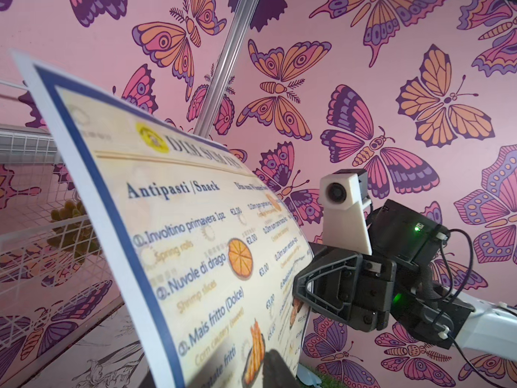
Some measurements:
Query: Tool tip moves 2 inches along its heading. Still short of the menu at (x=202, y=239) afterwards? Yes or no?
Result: no
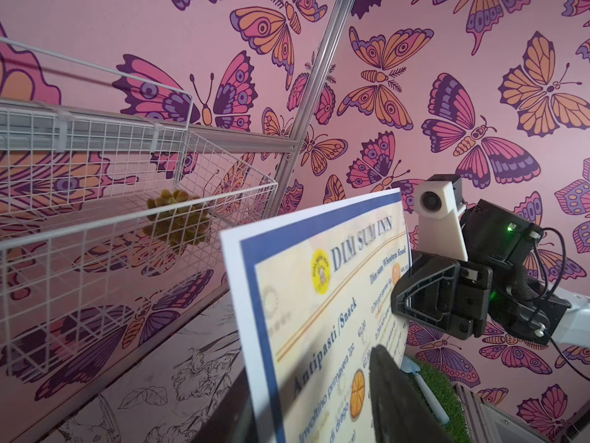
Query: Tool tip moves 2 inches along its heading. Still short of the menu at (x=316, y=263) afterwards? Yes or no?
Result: no
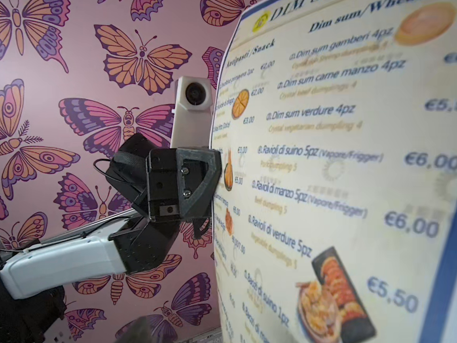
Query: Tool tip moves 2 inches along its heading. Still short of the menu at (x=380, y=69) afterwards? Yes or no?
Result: no
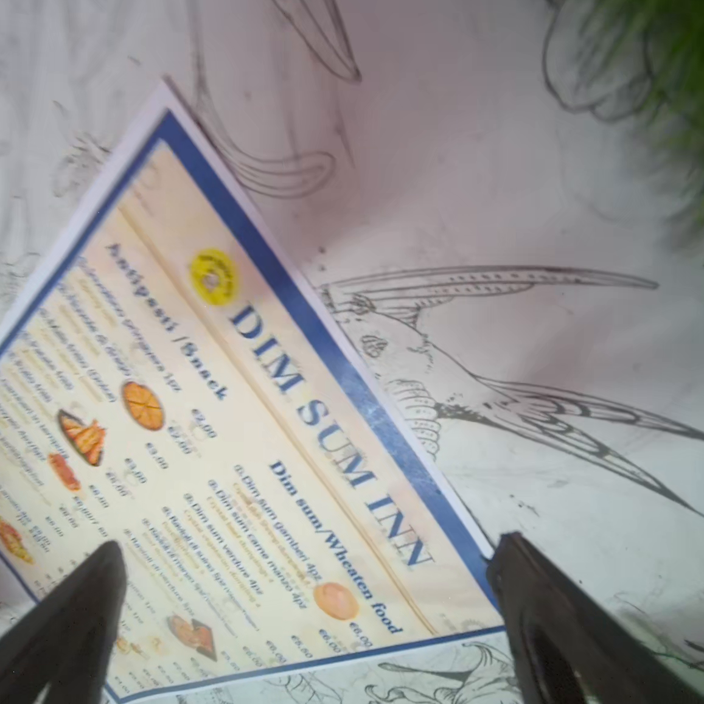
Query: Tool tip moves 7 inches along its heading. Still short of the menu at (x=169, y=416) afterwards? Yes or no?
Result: no
